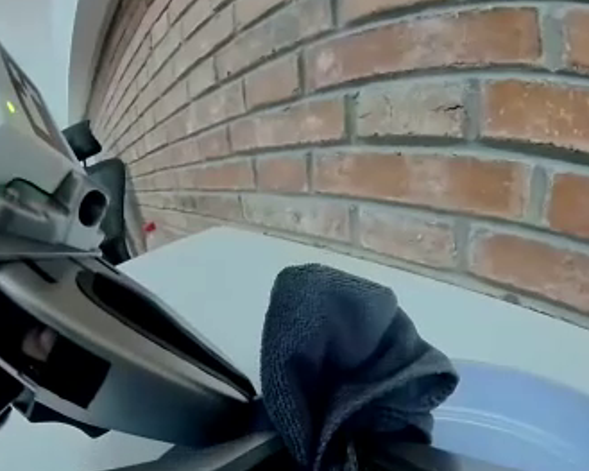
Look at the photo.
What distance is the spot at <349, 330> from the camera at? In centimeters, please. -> The spot at <349, 330> sits about 9.3 cm away.
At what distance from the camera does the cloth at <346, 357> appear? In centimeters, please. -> About 8.9 cm from the camera.
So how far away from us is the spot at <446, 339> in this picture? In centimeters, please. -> Approximately 17.8 cm.
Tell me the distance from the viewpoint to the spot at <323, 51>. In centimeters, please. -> 27.5 cm, roughly.
